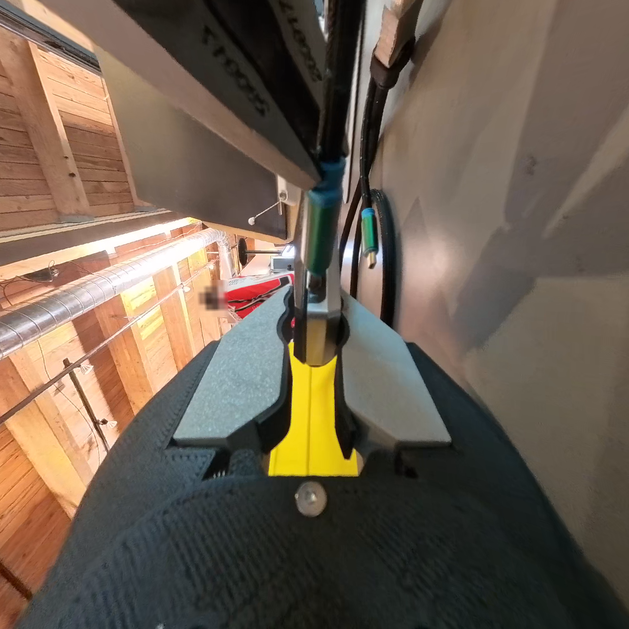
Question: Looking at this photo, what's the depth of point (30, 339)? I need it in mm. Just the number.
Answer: 1739

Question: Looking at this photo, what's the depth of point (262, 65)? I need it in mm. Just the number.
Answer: 63

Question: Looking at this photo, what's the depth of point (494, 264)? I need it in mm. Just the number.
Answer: 72

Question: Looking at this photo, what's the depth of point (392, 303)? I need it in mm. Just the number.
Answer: 161

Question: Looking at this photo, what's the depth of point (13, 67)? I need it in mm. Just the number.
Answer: 2216

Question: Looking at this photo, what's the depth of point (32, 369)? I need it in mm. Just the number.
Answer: 2125

